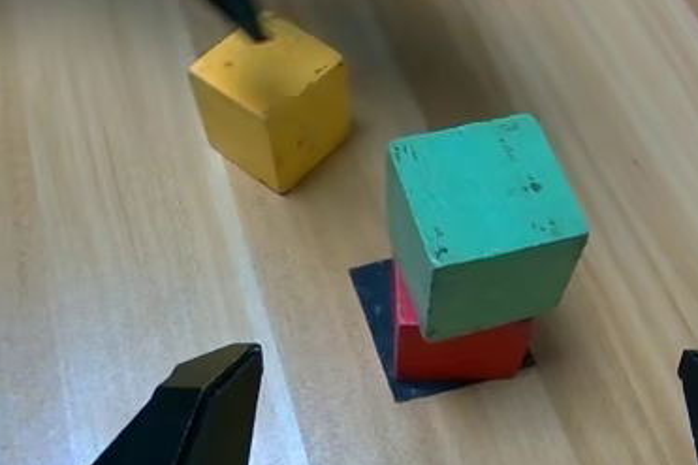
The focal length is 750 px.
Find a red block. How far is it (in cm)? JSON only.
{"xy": [484, 354], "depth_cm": 23.9}
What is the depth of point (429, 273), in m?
0.186
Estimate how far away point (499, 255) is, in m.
0.184
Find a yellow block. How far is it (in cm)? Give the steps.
Pixel: (271, 96)
Edge pixels: (220, 44), (328, 152)
Size in pixels = sqrt((328 - 220)**2 + (152 - 44)**2) = 153 px
Real size ~ 5.5 cm
Depth = focal length * real size / size in pixels = 750 * 5.5 / 153 = 27.0 cm
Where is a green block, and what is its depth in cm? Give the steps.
Pixel: (484, 213)
Edge pixels: (461, 127), (511, 320)
Size in pixels = sqrt((511 - 461)**2 + (320 - 127)**2) = 199 px
Real size ~ 5.5 cm
Depth = focal length * real size / size in pixels = 750 * 5.5 / 199 = 20.7 cm
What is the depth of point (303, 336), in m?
0.259
